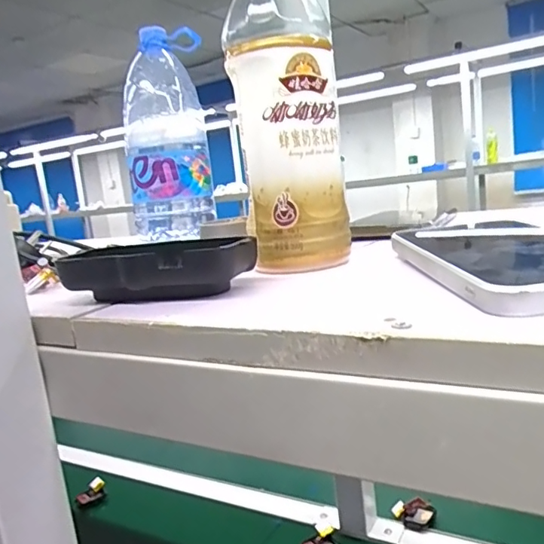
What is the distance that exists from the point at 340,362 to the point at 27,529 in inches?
8.07

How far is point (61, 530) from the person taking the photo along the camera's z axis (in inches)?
11.60

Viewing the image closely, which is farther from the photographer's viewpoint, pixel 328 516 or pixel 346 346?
pixel 328 516

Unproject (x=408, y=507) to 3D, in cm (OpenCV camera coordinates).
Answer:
(18.1, 31.4, 70.4)

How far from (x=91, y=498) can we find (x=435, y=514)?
523 millimetres

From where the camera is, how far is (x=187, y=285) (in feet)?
0.904

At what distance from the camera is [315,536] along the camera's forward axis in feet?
2.273

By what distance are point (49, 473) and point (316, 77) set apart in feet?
0.874

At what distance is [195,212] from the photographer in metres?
0.614

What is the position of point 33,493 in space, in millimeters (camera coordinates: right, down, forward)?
(-127, 117, 280)

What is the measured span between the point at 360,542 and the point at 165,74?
0.634 metres

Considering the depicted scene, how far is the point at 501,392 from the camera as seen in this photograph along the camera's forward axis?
6.57 inches

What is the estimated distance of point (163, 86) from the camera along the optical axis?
0.610 meters

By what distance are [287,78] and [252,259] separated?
0.104 m

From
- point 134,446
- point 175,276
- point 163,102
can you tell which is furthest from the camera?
point 134,446

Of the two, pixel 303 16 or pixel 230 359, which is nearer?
pixel 230 359

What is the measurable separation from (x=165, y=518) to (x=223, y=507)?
0.314 ft

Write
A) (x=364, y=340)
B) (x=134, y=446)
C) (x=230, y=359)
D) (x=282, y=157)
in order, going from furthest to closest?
(x=134, y=446) > (x=282, y=157) > (x=230, y=359) > (x=364, y=340)

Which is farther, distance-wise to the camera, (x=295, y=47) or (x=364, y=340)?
(x=295, y=47)

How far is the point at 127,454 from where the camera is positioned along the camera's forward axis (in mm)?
964

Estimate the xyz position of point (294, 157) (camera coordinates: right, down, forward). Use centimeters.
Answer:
(1.3, -6.7, 30.8)

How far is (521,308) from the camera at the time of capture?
185mm

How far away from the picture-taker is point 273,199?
31.5cm
